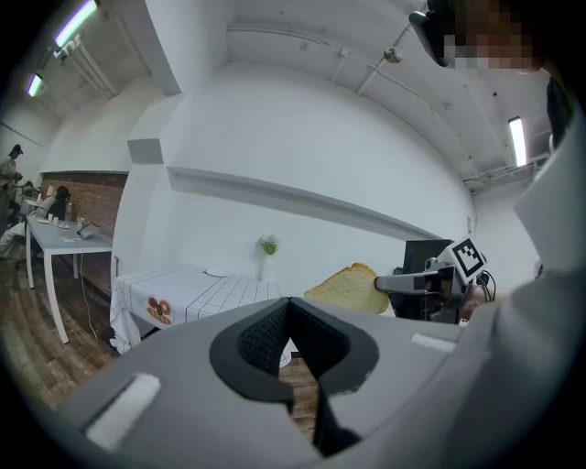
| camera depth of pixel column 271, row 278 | 103.9cm |
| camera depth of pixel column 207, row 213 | 100.2cm |
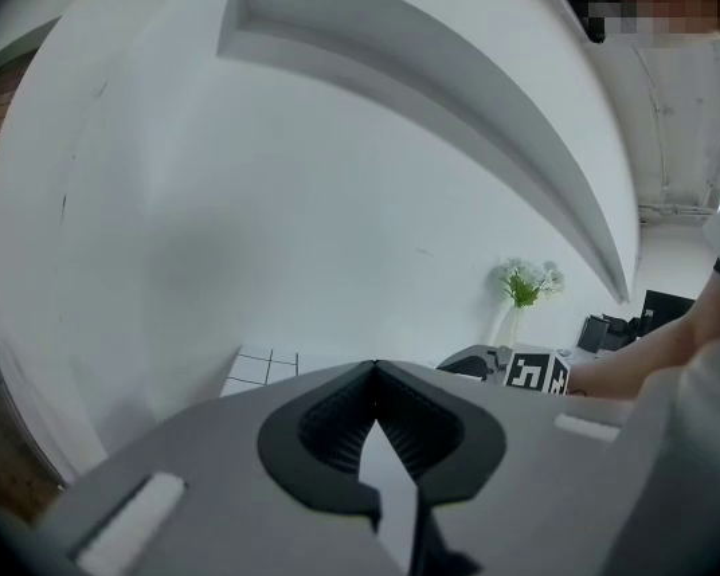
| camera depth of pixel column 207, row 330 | 36.5cm |
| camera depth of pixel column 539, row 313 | 70.3cm |
